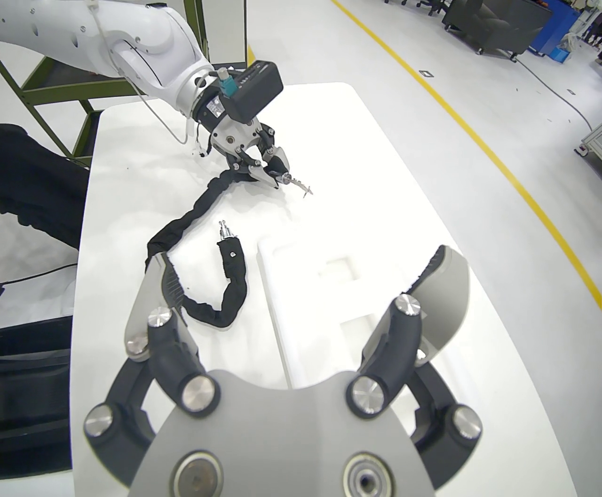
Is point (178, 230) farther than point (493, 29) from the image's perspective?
No

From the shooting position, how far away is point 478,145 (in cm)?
157.3

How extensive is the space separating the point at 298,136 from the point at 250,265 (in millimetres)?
303

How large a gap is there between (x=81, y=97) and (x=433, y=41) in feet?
11.99

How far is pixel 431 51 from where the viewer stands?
2.32 metres

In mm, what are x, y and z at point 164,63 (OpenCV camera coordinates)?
(-151, -222, 262)

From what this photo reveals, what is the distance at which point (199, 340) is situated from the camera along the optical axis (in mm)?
291

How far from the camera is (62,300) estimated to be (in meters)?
0.51

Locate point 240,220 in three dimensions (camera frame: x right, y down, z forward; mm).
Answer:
(-80, -37, 370)

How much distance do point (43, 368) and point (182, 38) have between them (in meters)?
0.76

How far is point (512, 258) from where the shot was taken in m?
1.14

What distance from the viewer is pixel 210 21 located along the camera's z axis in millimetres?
1538

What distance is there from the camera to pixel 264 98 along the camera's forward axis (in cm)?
24.5

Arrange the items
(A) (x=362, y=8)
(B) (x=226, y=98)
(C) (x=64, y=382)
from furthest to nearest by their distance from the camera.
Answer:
(A) (x=362, y=8) > (C) (x=64, y=382) > (B) (x=226, y=98)

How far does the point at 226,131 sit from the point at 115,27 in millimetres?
157

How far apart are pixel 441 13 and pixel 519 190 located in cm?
396.7

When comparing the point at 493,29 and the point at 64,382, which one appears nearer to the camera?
the point at 64,382

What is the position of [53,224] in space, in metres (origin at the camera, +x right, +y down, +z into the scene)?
(-0.549, -0.048, 0.503)

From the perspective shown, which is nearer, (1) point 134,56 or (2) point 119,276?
(1) point 134,56

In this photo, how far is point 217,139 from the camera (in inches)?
12.37

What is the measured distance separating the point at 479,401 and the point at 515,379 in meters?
0.07

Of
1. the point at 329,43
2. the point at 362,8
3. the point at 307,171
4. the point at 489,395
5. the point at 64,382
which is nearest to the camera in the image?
the point at 489,395

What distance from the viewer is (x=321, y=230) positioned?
1.099 feet
